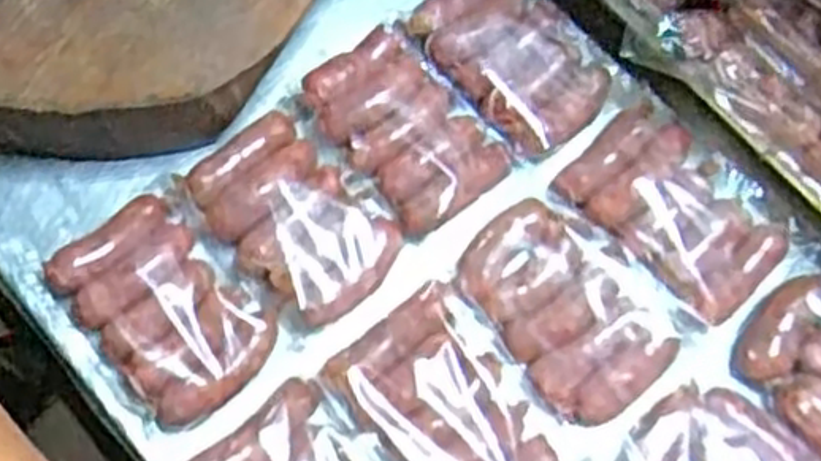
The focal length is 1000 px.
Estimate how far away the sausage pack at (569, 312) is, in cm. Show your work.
Opposite edges: (489, 224), (639, 398)
True size ≈ 13.9 cm
Apparent size = √((639 - 489)² + (398 - 224)²) = 230 px
Depth = focal length × true size / apparent size = 1000 × 13.9 / 230 = 60.4 cm
